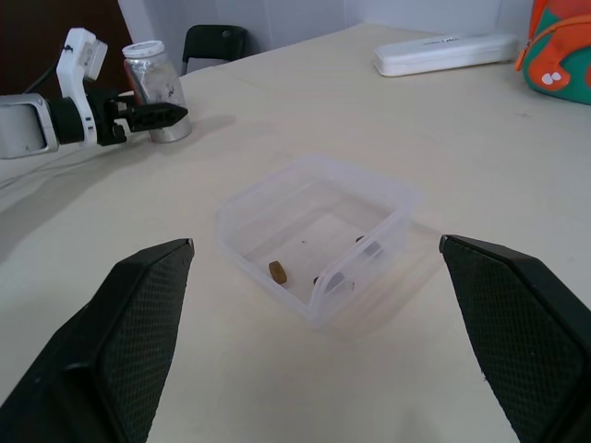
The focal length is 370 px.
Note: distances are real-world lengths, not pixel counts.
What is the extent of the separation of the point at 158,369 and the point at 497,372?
0.232 feet

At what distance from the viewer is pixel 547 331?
6.2cm

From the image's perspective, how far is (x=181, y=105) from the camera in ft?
1.47

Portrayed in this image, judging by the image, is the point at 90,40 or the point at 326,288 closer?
the point at 326,288

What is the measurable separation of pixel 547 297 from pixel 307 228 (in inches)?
8.54

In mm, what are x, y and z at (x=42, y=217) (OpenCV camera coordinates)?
(-233, -1, 348)

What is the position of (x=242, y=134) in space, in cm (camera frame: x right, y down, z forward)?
(-5.3, -10.1, 43.9)

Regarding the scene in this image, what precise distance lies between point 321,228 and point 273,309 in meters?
0.08

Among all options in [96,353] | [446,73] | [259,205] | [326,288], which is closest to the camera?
[96,353]

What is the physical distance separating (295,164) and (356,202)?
0.279 feet

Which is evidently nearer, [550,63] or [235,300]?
[235,300]

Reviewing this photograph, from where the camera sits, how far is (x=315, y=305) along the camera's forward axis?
21.0cm

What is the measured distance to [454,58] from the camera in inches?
20.20

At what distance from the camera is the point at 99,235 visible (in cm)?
31.0

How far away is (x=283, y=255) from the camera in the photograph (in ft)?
0.85

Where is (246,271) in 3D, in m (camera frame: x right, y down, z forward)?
(-0.028, 0.036, 0.249)

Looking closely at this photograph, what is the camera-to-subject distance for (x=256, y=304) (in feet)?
0.74

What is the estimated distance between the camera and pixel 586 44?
0.36 metres

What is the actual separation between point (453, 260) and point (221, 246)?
7.95 inches

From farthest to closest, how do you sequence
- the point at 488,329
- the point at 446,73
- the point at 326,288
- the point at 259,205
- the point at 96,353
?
the point at 446,73 → the point at 259,205 → the point at 326,288 → the point at 488,329 → the point at 96,353

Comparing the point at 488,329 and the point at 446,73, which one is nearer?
the point at 488,329

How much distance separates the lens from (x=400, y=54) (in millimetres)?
518

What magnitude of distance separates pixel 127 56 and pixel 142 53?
0.059 feet
